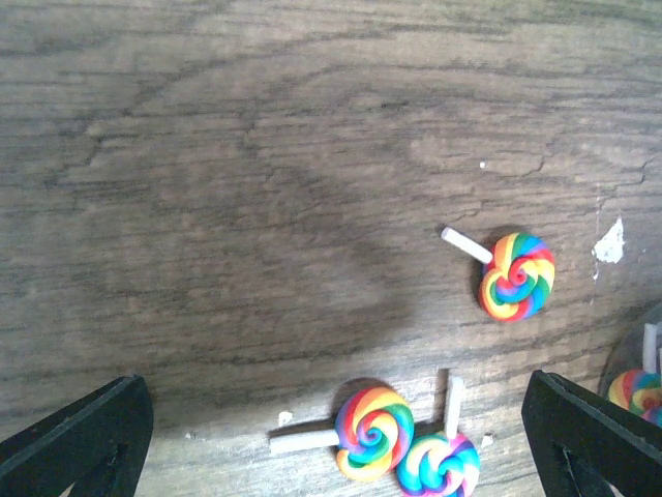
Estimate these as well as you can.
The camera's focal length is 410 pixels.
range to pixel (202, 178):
0.10 metres
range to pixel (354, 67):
0.11 metres
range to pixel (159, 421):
0.10 metres
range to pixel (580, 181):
0.13 metres
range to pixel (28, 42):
0.08 metres
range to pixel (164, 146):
0.09 metres
